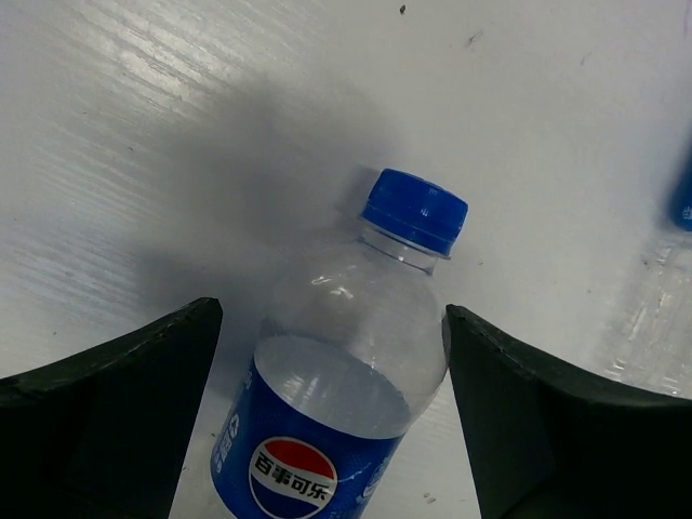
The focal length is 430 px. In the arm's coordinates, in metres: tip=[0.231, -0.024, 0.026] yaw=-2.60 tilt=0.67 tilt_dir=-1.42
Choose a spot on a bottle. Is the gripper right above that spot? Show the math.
Bottle: at (349, 367)
Where the gripper would land: (328, 310)
Gap right in the picture ≈ -0.001 m
Gap up in the picture ≈ -0.006 m
Picture right, in the arm's axes = (cos(yaw), sin(yaw)) = (cos(-2.60), sin(-2.60)) = (-0.857, -0.516)
Picture up, in the arm's axes = (-sin(yaw), cos(yaw)) = (0.516, -0.857)
Move = gap right × picture right + gap up × picture up = -0.001 × (-0.857, -0.516) + (-0.006) × (0.516, -0.857) = (-0.002, 0.006) m
New position = tip + move = (0.231, -0.024) + (-0.002, 0.006) = (0.229, -0.018) m
Distance to move = √((-0.002)² + 0.006²) = 0.006 m
Lined up (within 0.02 m)? 0.006 < 0.02, so yes
